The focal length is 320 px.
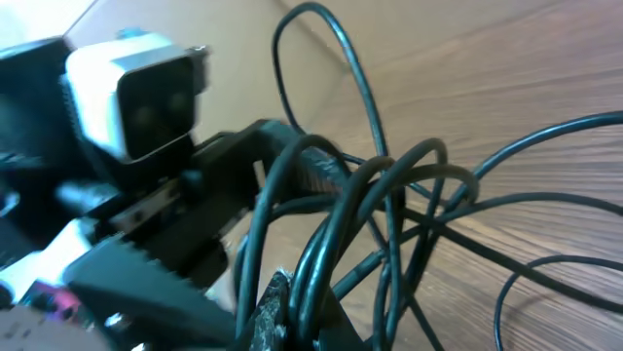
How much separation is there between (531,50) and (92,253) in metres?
0.580

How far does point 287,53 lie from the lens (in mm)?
1021

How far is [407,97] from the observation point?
67.0 cm

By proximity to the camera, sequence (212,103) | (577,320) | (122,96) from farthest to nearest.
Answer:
1. (212,103)
2. (577,320)
3. (122,96)

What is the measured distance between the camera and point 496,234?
1.128 ft

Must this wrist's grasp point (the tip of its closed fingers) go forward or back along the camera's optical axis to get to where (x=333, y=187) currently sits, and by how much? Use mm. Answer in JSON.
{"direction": "forward", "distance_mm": 93}

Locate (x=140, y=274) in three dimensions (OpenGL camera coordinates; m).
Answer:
(-0.059, -0.035, -0.111)

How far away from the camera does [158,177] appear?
164mm

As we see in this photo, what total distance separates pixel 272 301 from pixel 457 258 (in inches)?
13.91

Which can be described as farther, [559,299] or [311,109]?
[311,109]

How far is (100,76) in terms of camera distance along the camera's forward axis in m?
0.117

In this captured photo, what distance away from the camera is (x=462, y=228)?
0.381m

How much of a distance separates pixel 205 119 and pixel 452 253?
797 millimetres

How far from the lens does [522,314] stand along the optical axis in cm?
28.2

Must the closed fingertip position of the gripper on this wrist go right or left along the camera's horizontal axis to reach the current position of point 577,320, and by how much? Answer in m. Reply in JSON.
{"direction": "right", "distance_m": 0.216}

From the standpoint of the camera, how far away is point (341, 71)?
109.7cm

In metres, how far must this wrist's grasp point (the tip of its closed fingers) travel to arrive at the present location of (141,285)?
0.059

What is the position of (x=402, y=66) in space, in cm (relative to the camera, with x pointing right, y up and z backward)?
(22.9, 26.2, -77.1)

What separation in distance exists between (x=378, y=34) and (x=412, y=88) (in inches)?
8.56

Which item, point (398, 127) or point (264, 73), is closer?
point (398, 127)

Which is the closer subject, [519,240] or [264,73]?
[519,240]

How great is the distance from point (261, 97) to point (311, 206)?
2.825 feet

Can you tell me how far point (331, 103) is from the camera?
1.024m

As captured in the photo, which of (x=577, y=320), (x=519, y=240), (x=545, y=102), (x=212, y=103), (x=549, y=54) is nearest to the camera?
(x=577, y=320)

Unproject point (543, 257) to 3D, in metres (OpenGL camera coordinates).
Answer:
(0.221, -0.079, -0.295)

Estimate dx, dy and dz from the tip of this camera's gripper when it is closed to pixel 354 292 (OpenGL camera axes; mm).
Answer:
(67, -138, -364)

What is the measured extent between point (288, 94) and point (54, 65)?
0.908 meters
